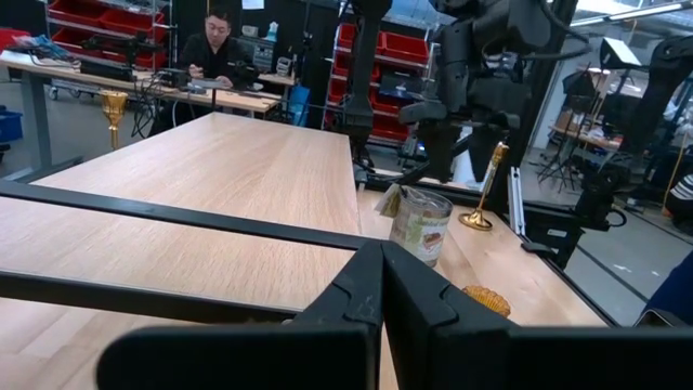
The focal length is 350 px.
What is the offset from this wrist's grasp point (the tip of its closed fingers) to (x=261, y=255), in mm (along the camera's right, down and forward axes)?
(-54, 9, 66)

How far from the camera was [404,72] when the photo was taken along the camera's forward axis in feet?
19.233

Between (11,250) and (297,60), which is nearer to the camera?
(11,250)

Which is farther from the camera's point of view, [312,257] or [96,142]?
[96,142]

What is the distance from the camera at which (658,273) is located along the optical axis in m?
2.937

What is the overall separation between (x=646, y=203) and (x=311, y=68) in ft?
17.176

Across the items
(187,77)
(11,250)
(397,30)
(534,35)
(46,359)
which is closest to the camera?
(11,250)

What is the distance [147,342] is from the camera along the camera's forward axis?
0.035 metres

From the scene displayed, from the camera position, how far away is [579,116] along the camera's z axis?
4.596 m

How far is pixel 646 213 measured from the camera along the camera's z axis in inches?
173.18

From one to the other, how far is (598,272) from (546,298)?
114.52 inches

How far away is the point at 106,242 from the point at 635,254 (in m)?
4.209

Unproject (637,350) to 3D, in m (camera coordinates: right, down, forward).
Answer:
(0.029, 0.016, 0.035)

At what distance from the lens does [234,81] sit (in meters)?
2.759

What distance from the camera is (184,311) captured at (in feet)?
0.438

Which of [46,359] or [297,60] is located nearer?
[46,359]

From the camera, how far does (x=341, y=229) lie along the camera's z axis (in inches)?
8.48

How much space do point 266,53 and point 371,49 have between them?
19.171ft

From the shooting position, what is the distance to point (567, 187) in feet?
13.182

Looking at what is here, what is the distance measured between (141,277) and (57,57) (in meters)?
3.068

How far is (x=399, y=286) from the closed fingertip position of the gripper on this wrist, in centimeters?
3.2

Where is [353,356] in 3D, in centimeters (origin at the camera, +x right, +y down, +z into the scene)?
(0.0, 1.6, 3.5)

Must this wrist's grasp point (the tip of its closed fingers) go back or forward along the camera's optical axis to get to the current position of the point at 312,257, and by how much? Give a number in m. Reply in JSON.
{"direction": "forward", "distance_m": 0.071}

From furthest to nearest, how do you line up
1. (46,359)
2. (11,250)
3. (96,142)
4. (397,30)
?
(397,30), (96,142), (46,359), (11,250)

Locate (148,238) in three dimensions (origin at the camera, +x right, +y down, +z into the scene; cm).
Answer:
(-9.9, 2.0, 17.2)

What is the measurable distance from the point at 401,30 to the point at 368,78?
18.450 ft

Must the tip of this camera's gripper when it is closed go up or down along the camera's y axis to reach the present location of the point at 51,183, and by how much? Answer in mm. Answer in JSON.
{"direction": "up", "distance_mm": 28}
